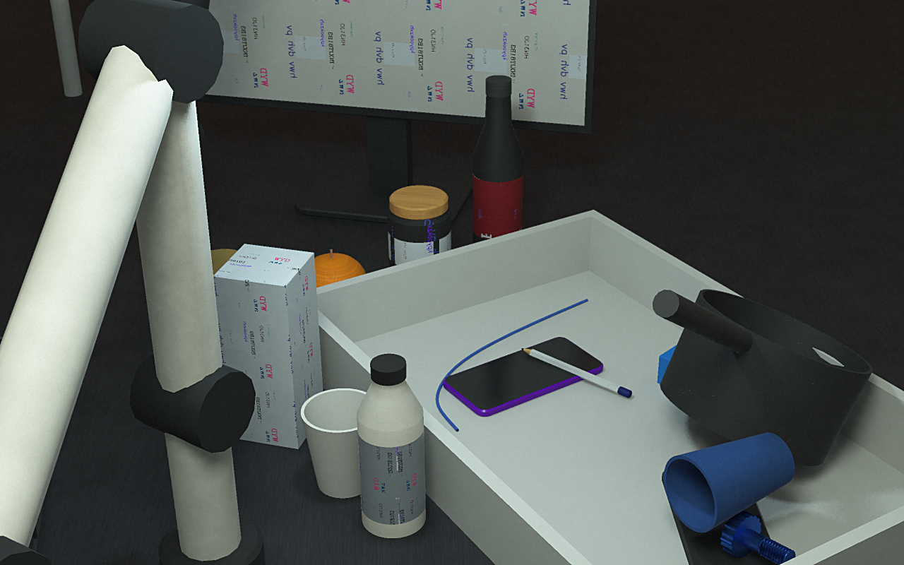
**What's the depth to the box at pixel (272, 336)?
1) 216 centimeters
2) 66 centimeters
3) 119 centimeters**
3)

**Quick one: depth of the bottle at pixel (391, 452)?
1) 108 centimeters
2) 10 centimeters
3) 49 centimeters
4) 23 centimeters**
1)

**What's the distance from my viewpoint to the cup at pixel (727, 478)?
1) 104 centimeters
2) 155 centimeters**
1)

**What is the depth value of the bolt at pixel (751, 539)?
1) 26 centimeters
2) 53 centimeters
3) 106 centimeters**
3)

